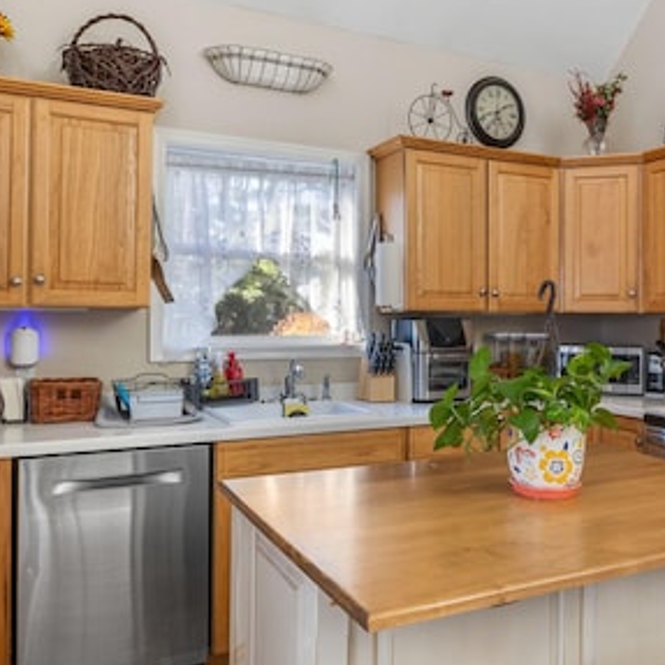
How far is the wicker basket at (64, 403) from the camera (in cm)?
273.0
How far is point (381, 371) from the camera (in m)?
3.463
